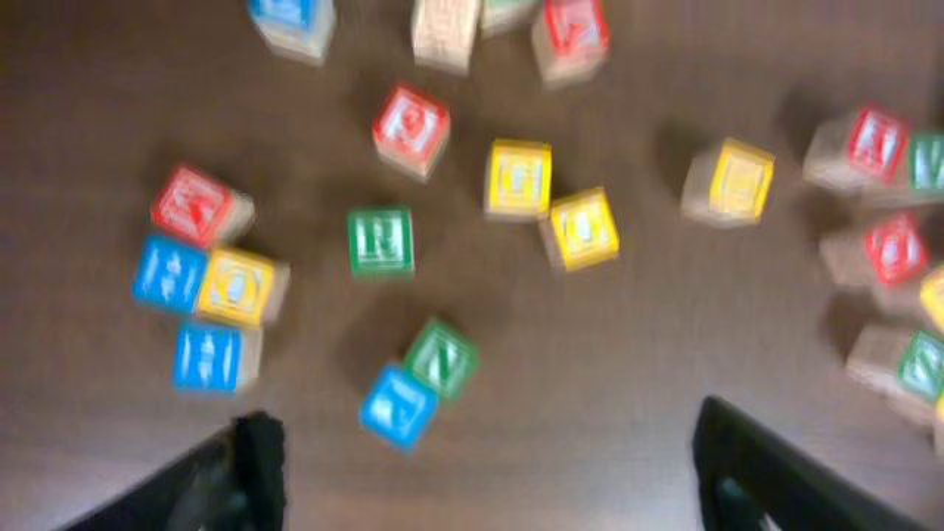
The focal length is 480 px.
If this photo were printed on thin paper and held up to a light, would the green-faced wooden cube at <440, 363> look to the right or left of the yellow cube at <241, 272> when seen from the front?
A. left B. right
=> B.
After rotating the image 360 degrees, is the yellow cube at <241, 272> on the right or left of the green-faced wooden cube at <440, 363>?
A. right B. left
=> B.
